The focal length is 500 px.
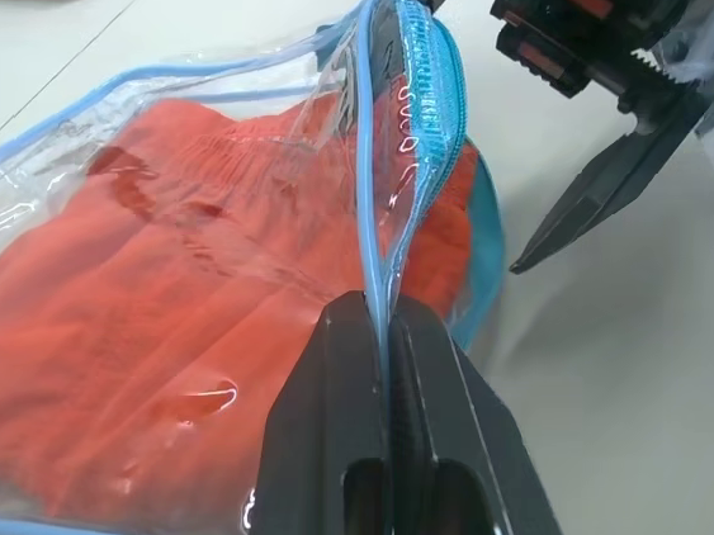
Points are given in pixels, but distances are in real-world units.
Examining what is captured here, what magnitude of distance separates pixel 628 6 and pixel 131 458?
0.614ft

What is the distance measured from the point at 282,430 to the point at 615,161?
14.9 cm

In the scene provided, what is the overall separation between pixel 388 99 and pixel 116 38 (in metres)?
0.339

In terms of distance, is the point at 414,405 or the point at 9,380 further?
the point at 9,380

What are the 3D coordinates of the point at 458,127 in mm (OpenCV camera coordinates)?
(22, -31, 111)

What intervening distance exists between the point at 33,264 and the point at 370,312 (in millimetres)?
133

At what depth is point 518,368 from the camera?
0.168 meters

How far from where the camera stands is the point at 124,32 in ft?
1.215

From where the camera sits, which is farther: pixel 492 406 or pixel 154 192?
pixel 154 192

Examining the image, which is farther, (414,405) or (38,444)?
(38,444)

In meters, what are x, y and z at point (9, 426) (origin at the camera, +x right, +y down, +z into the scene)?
(-0.098, 0.045, 0.135)

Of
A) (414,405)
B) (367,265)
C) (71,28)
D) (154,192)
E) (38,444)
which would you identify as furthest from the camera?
(71,28)

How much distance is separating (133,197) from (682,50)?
0.186m

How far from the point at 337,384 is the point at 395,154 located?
0.058 metres

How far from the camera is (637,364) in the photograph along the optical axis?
0.165 m

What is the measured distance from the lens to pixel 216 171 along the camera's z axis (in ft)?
0.603

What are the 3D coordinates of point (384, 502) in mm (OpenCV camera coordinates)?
(3, 29, 61)

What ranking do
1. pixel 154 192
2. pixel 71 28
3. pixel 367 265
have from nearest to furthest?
pixel 367 265 → pixel 154 192 → pixel 71 28

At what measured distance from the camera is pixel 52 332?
14.7 centimetres

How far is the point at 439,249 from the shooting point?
0.160m

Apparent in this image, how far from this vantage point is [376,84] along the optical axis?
4.78 inches

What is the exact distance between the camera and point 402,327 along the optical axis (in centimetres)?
7.5

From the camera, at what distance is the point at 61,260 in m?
0.159
